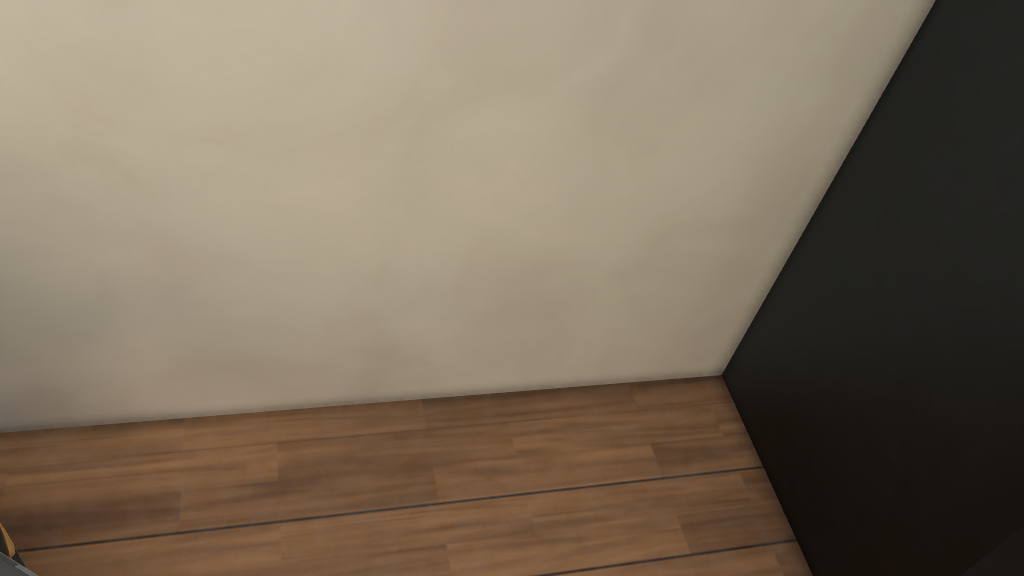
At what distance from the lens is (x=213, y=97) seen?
1234 mm

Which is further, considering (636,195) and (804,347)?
(804,347)

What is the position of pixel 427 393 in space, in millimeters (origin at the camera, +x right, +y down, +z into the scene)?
(-189, 235, 1903)

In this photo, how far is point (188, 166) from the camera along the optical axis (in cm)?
131.4

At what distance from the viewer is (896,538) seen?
1527 millimetres

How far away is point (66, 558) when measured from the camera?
1.550 m

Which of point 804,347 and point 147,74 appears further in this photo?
point 804,347

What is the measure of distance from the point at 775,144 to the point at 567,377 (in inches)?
28.46

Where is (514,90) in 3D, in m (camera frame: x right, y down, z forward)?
(0.004, -0.310, 1.337)

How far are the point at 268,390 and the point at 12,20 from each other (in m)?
0.890

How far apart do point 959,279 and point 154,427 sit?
1.533m

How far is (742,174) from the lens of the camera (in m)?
1.589

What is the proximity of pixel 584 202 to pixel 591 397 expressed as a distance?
60.6cm

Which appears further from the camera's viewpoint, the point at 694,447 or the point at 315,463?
the point at 694,447

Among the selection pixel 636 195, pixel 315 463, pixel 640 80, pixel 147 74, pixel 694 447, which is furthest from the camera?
pixel 694 447

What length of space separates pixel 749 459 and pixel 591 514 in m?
0.419

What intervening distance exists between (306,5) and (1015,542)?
113.3 cm

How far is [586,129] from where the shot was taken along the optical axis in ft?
4.684

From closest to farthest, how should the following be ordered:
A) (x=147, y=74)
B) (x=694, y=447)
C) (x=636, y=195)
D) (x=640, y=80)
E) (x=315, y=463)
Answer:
(x=147, y=74) < (x=640, y=80) < (x=636, y=195) < (x=315, y=463) < (x=694, y=447)

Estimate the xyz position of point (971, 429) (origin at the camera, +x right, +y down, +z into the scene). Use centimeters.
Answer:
(72.7, 22.4, 134.8)

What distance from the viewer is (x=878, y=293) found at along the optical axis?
1.543m

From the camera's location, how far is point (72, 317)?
1.500m

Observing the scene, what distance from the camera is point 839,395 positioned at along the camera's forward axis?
1665mm
